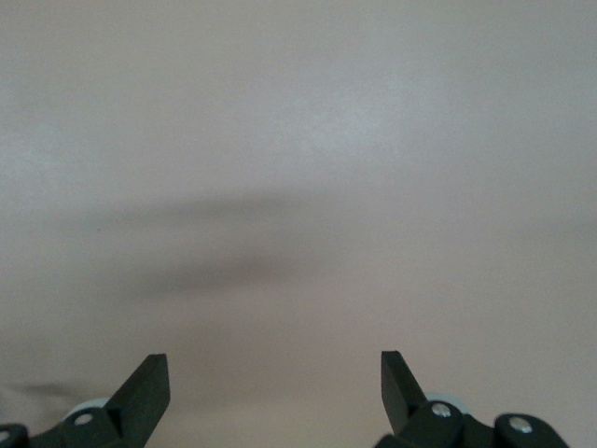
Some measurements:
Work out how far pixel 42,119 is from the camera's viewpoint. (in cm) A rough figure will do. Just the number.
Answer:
50
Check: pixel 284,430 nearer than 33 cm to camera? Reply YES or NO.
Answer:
NO
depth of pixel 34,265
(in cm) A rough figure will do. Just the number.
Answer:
54
